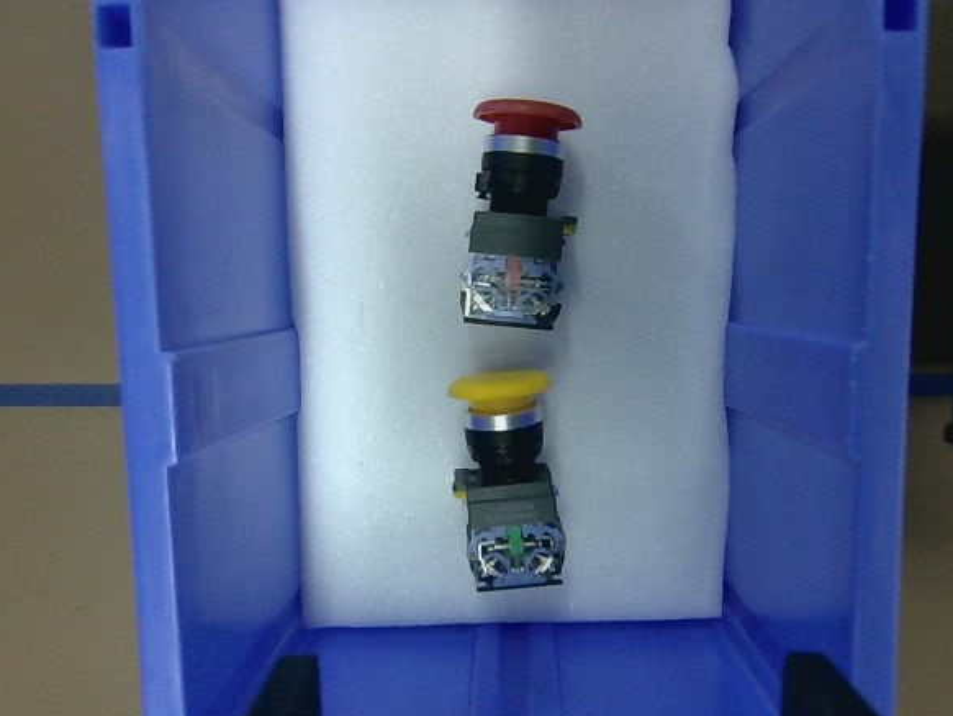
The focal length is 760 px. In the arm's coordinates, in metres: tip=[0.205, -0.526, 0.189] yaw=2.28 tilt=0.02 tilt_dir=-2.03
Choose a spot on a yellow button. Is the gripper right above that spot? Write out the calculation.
Yellow button: at (492, 392)
Spot straight below the gripper: (538, 524)
Error right in the image ~ -0.016 m
Error up in the image ~ 0.048 m
Image right, in the arm's axes = (cos(yaw), sin(yaw)) = (cos(2.28), sin(2.28)) = (-0.651, 0.759)
Image up, in the arm's axes = (-sin(yaw), cos(yaw)) = (-0.759, -0.651)
Move = error right * image right + error up * image up = -0.016 * (-0.651, 0.759) + 0.048 * (-0.759, -0.651) = (-0.026, -0.043) m
Goal = tip + move = (0.205, -0.526) + (-0.026, -0.043) = (0.179, -0.569) m
Distance to move = sqrt((-0.026)**2 + (-0.043)**2) = 0.050 m
Lined up (within 0.02 m)? 0.050 >= 0.02, so no
